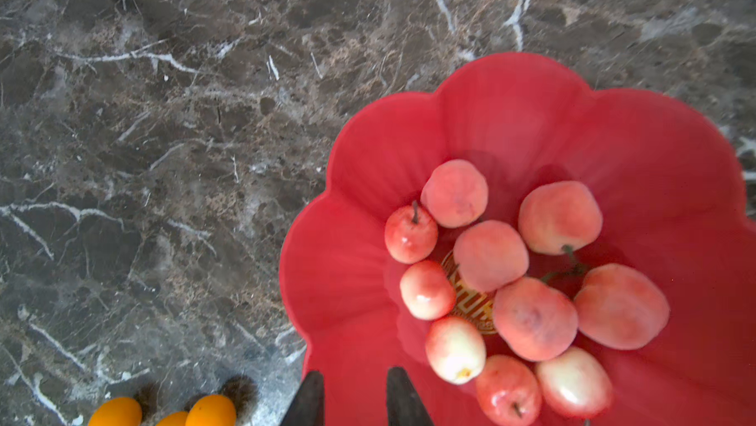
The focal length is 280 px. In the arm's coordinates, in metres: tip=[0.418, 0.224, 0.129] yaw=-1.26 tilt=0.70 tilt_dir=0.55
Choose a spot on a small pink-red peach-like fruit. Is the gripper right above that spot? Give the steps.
Small pink-red peach-like fruit: at (454, 342)
Going straight down, the gripper lands at: (386, 337)
Gap right in the image ~ 0.043 m
Gap up in the image ~ 0.002 m
Image right, in the arm's axes = (cos(yaw), sin(yaw)) = (cos(-1.26), sin(-1.26)) = (0.306, -0.952)
Image up, in the arm's axes = (-sin(yaw), cos(yaw)) = (0.952, 0.306)
Move = gap right * image right + gap up * image up = 0.043 * (0.306, -0.952) + 0.002 * (0.952, 0.306) = (0.015, -0.040) m
Target = tip + move = (0.418, 0.224) + (0.015, -0.040) = (0.433, 0.184) m
Length of the move = sqrt(0.015**2 + (-0.040)**2) = 0.043 m
Lined up (within 0.02 m)? 0.043 >= 0.02, so no
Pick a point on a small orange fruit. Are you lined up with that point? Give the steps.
Small orange fruit: at (213, 413)
Going straight down, the gripper lands at: (386, 337)
Gap right in the image ~ -0.122 m
Gap up in the image ~ -0.049 m
Image right, in the arm's axes = (cos(yaw), sin(yaw)) = (cos(-1.26), sin(-1.26)) = (0.306, -0.952)
Image up, in the arm's axes = (-sin(yaw), cos(yaw)) = (0.952, 0.306)
Move = gap right * image right + gap up * image up = -0.122 * (0.306, -0.952) + (-0.049) * (0.952, 0.306) = (-0.084, 0.101) m
Target = tip + move = (0.418, 0.224) + (-0.084, 0.101) = (0.334, 0.325) m
Length of the move = sqrt((-0.084)**2 + 0.101**2) = 0.131 m
Lined up (within 0.02 m)? 0.131 >= 0.02, so no
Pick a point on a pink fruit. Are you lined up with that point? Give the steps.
Pink fruit: at (621, 303)
Going straight down, the gripper lands at: (386, 337)
Gap right in the image ~ 0.126 m
Gap up in the image ~ 0.024 m
Image right, in the arm's axes = (cos(yaw), sin(yaw)) = (cos(-1.26), sin(-1.26)) = (0.306, -0.952)
Image up, in the arm's axes = (-sin(yaw), cos(yaw)) = (0.952, 0.306)
Move = gap right * image right + gap up * image up = 0.126 * (0.306, -0.952) + 0.024 * (0.952, 0.306) = (0.061, -0.113) m
Target = tip + move = (0.418, 0.224) + (0.061, -0.113) = (0.479, 0.111) m
Length of the move = sqrt(0.061**2 + (-0.113)**2) = 0.128 m
Lined up (within 0.02 m)? 0.128 >= 0.02, so no
